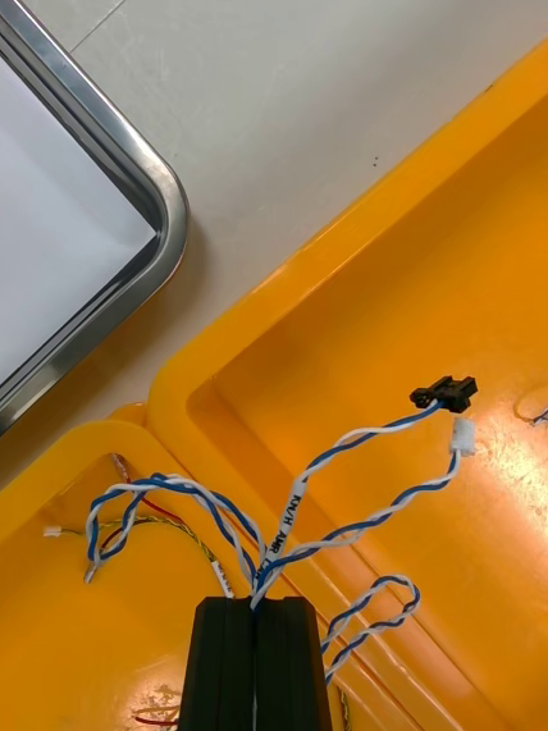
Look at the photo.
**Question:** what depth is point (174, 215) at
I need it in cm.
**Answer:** About 22.8 cm from the camera.

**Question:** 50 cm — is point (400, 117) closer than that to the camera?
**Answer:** Yep.

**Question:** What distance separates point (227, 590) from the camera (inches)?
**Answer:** Depth: 11.0 in.

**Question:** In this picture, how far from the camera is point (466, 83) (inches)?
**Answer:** Somewhere near 10.1 in.

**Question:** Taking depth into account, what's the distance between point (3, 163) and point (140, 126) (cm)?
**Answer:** Somewhere around 7.2 cm.

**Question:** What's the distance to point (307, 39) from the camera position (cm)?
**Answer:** Its depth is about 25.0 cm.

